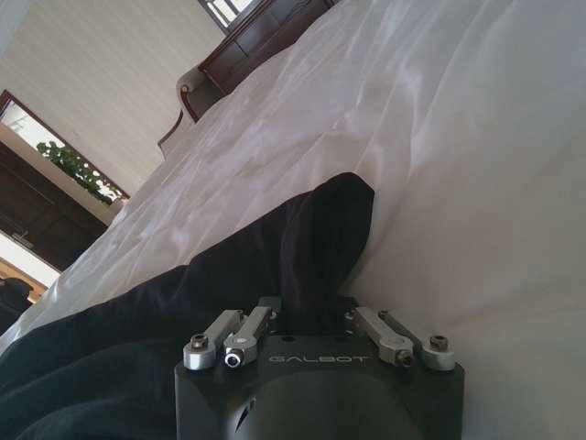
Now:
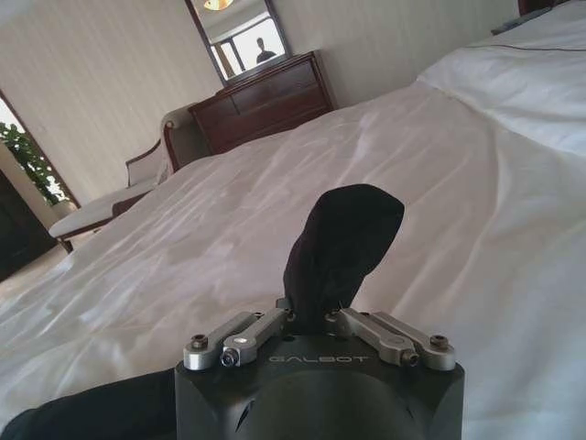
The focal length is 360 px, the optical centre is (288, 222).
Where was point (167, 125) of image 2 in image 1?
[182, 90]
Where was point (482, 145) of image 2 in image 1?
out of view
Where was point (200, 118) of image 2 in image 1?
[212, 73]
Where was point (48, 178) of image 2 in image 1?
[96, 182]
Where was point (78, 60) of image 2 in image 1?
[83, 56]
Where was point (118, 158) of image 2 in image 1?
[149, 141]
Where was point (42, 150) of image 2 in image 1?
[83, 156]
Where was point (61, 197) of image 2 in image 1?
[113, 197]
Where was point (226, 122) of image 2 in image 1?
[238, 70]
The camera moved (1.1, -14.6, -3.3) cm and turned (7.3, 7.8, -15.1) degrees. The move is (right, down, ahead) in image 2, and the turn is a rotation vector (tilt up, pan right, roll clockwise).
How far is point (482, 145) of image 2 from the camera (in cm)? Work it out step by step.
In image 1: out of view, so can't triangulate
Depth by eye ~ 59.1 cm
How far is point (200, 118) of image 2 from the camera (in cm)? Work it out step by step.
In image 1: (212, 73)
Lens distortion: small
Corrected for the turn = (212, 73) rotated by (-7.3, -7.8, 15.1) degrees = (200, 100)
Disparity in y = 100 - 118 = -18 px
Pixels from centre = 100 - 222 = -122 px
Depth = (focal length * move down - pixels from centre * move ahead) / disparity = (360 * (-14.6) - (-122) * (-3.3)) / (-18) = (-5256 - 402.6) / (-18) = -5658.6 / (-18) = 314.4 cm
